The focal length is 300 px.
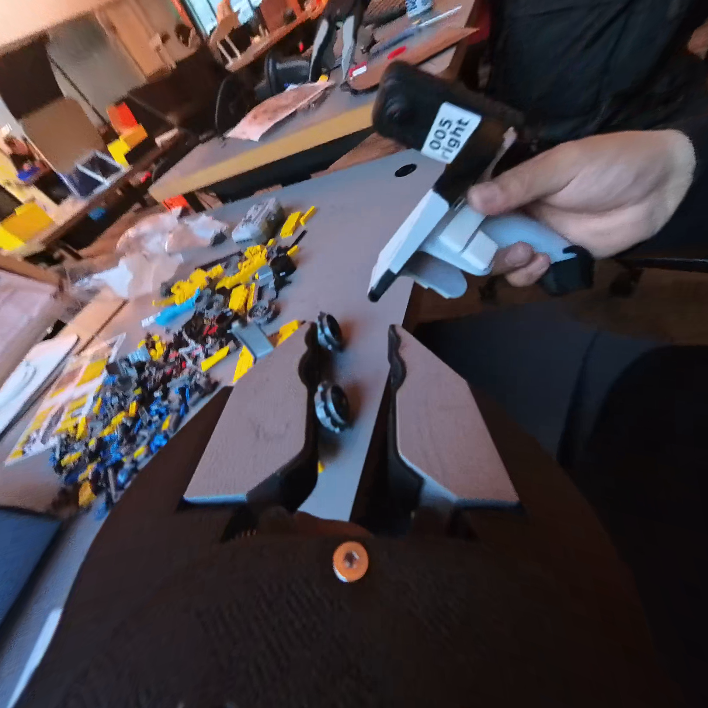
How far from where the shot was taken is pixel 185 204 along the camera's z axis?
172.7 cm

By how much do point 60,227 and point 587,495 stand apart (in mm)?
2063

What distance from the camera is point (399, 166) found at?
18.72 inches

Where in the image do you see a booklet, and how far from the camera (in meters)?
(65, 391), 0.461 meters

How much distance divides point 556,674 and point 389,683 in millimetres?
22

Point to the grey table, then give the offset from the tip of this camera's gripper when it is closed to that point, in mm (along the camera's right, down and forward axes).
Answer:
[356, 237], offset (3, -142, 248)

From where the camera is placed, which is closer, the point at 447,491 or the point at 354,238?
the point at 447,491

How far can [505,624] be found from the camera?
4.3 centimetres

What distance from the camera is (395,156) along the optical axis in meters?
0.501

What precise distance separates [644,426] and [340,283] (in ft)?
0.960

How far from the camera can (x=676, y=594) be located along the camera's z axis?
12.4 centimetres

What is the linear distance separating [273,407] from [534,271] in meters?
0.207

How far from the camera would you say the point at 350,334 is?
0.970 ft

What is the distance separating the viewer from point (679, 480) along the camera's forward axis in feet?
0.505

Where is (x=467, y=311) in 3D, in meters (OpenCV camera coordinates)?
(0.422, -0.158, 1.108)

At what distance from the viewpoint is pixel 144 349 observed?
0.412 meters

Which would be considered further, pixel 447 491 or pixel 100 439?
pixel 100 439

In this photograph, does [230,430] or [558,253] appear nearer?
[230,430]

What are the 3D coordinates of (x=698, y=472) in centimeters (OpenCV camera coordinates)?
(17.4, 6.0, 15.0)
